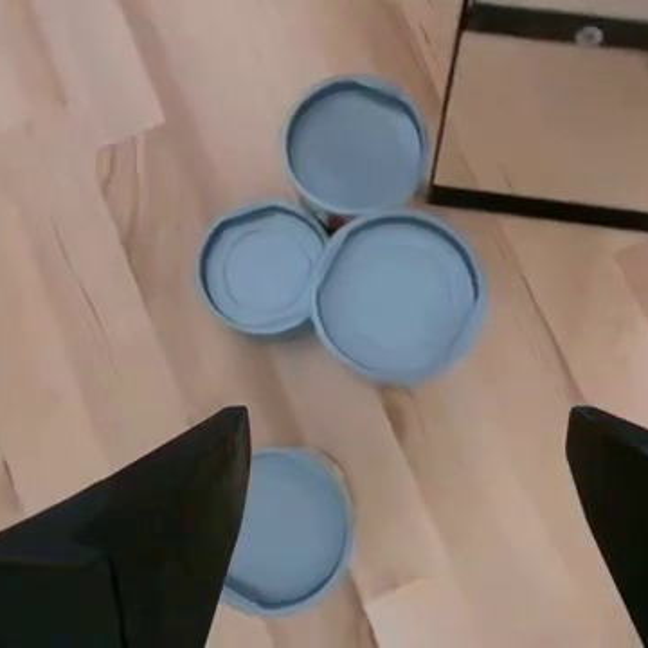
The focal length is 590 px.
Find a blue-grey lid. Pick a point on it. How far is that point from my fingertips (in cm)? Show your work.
Where the fingertips would meet: pixel (420, 428), depth ~ 10.9 cm
Blue-grey lid: pixel (400, 285), depth ~ 22.2 cm
Forward = object depth - fingertip depth = 22.2 - 10.9 = 11.3 cm
Right of the fingertips ~ 0.3 cm
Down from the fingertips ~ -3.5 cm
Distance = sqrt(forward**2 + right**2 + down**2) = sqrt(11.3**2 + 0.3**2 + (-3.5)**2) = 11.8 cm
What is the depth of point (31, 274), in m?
0.305
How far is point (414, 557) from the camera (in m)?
0.277
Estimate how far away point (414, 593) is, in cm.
27.5
